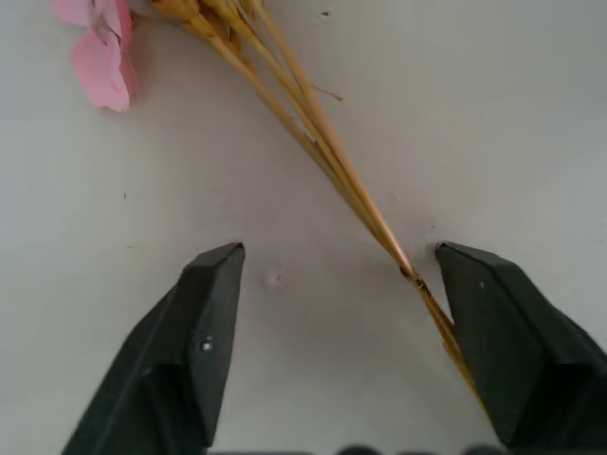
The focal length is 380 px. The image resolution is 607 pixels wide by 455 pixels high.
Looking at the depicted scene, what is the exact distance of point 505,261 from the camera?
0.08m

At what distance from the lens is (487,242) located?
4.23 inches

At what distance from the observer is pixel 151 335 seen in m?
0.07

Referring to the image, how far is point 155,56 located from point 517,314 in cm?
12.1

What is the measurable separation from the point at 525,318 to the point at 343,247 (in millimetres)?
53

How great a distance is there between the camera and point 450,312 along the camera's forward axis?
9.8 centimetres

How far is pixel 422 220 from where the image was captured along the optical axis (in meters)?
0.11

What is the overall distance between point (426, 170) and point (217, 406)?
0.08 metres

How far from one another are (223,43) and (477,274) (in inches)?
3.57

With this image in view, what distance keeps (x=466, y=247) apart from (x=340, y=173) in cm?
3.9

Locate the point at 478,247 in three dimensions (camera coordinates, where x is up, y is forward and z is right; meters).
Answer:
(-0.005, 0.108, 0.051)

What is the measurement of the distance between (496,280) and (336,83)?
7.1cm

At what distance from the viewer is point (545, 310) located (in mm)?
67

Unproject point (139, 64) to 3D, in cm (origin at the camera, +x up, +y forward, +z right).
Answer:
(5.3, 11.7, -5.2)

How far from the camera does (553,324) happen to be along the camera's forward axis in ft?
0.21

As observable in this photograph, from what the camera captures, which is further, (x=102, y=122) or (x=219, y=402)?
(x=102, y=122)

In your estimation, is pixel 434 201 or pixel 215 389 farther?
pixel 434 201

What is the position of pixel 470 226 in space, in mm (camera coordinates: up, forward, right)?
(1, 108, 48)

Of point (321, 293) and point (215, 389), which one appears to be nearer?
point (215, 389)

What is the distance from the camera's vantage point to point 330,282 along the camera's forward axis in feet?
0.36

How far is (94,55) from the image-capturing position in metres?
0.12
